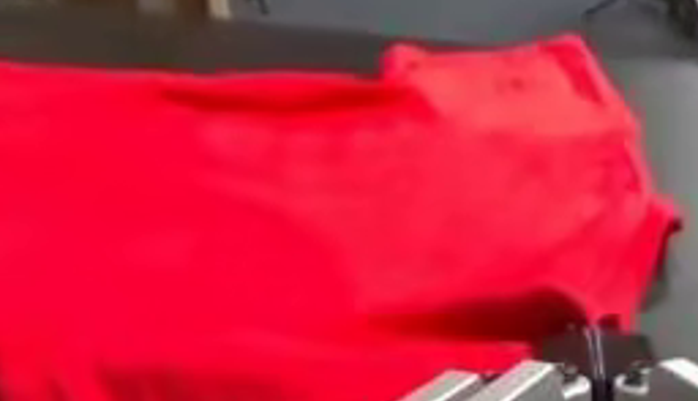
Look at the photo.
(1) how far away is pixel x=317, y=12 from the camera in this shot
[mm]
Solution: 3550 mm
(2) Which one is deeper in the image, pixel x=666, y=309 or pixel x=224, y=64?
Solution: pixel x=224, y=64
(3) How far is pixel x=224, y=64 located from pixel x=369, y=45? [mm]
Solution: 100 mm
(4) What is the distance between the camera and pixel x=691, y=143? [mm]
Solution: 480 mm
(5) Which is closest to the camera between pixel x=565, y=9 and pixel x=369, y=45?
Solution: pixel x=369, y=45
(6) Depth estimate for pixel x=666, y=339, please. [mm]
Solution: 333 mm
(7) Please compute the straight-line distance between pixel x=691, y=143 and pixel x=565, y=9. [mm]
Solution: 3194 mm
